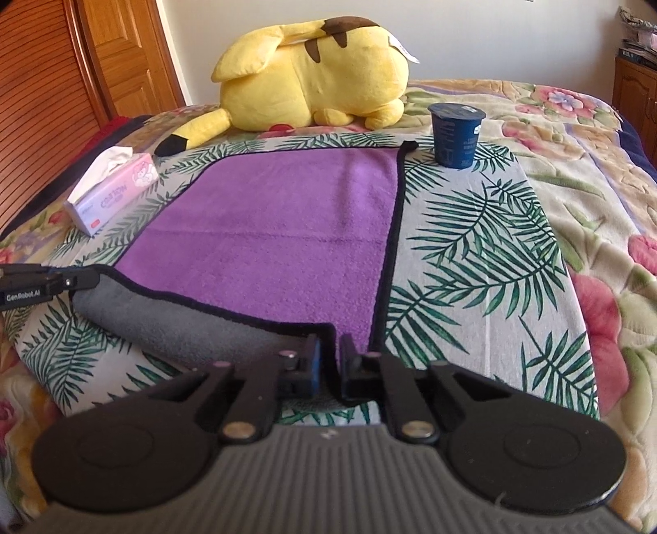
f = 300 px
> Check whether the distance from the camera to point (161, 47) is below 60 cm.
No
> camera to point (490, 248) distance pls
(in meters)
That's 0.221 m.
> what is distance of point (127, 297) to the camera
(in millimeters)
Somewhere near 208 mm.
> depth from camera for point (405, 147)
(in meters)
Estimated at 0.354 m.
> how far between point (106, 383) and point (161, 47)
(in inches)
I'd say 76.2 in.
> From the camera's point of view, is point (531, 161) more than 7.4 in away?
Yes
